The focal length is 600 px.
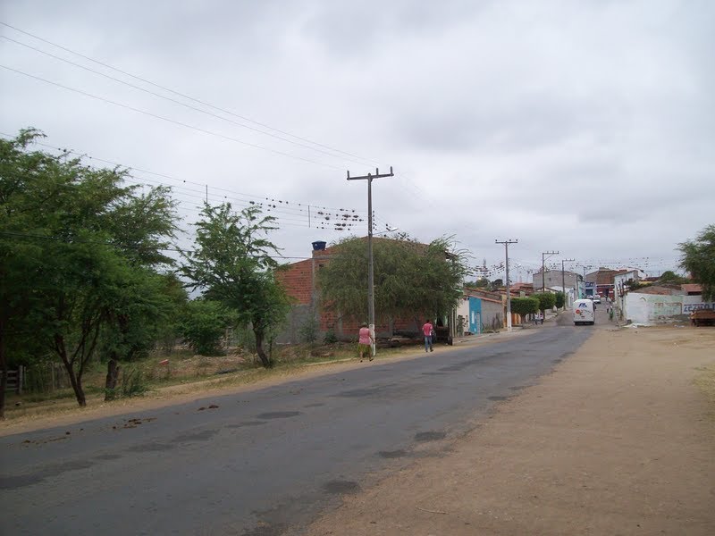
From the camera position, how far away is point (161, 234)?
27.8 metres

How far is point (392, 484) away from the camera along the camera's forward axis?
274 inches

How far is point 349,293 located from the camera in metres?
39.3

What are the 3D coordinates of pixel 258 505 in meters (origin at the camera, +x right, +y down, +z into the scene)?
(-1.01, 2.43, 6.19)

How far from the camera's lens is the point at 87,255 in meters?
17.0

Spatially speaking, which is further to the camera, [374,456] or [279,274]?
[279,274]

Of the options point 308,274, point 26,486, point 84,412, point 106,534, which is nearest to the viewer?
point 106,534

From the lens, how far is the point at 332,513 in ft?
19.6

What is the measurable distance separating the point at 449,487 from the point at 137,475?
379 cm

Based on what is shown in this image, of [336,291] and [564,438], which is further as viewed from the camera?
[336,291]

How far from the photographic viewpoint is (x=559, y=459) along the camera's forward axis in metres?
7.98

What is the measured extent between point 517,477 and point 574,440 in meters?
2.41

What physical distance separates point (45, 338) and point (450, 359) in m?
15.6

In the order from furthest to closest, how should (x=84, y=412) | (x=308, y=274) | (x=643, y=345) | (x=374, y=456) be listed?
(x=308, y=274)
(x=643, y=345)
(x=84, y=412)
(x=374, y=456)

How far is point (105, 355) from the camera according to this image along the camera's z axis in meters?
22.3

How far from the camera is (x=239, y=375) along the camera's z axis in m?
26.0

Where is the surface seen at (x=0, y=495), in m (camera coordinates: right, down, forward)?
(-3.96, 2.52, 6.71)

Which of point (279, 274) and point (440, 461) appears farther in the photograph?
point (279, 274)

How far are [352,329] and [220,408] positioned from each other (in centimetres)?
3317

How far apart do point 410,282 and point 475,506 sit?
114ft

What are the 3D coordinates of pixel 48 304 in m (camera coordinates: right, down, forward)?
(-9.04, 1.06, 17.70)

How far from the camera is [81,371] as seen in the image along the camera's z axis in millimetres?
19391

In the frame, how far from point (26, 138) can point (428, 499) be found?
18750 mm
